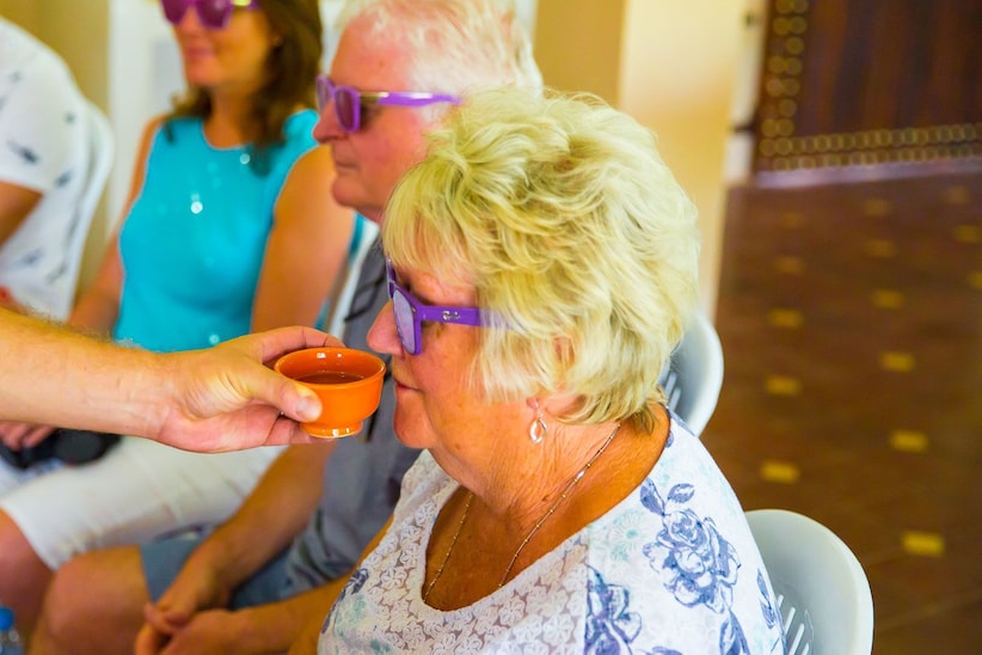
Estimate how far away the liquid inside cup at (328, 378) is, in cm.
153.1
